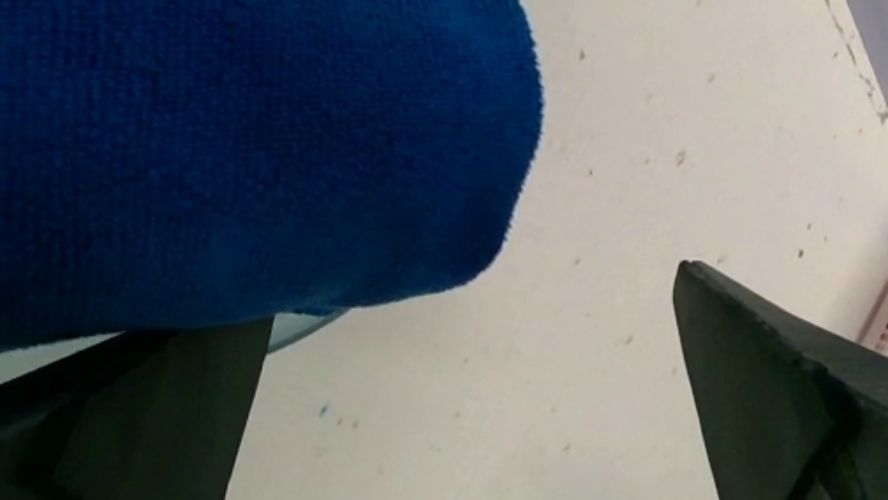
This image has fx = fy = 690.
Could you tell me how far to the left or right the royal blue towel at <233, 139> is from the fingers? Reply in plain English.
Estimate: 2.5 cm to the left.
